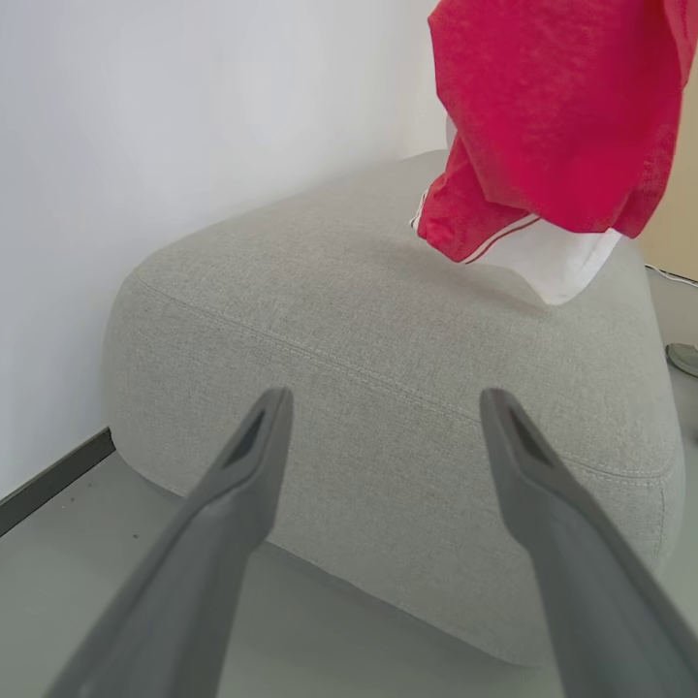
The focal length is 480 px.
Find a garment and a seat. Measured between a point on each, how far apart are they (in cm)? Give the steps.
Garment: at (552, 117), depth ~ 29.5 cm
Seat: at (376, 319), depth ~ 39.6 cm
Difference in the image plane ~ 16.7 cm
Depth difference = 39.6 - 29.5 = 10.1 cm
Distance = sqrt(difference in the image plane**2 + depth difference**2) = sqrt(16.7**2 + 10.1**2) = 19.5 cm
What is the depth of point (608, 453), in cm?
34.3
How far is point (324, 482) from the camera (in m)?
0.387
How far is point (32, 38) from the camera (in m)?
0.365
